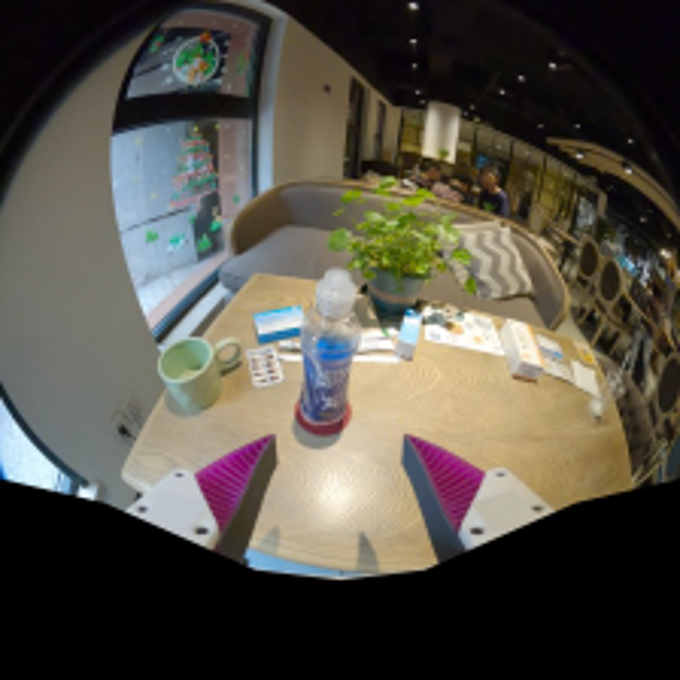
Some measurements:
the round wooden table @ <517, 426> z-depth = 40.6 cm
the potted green plant @ <396, 244> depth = 49.3 cm
lens-to-point <441, 317> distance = 64.1 cm
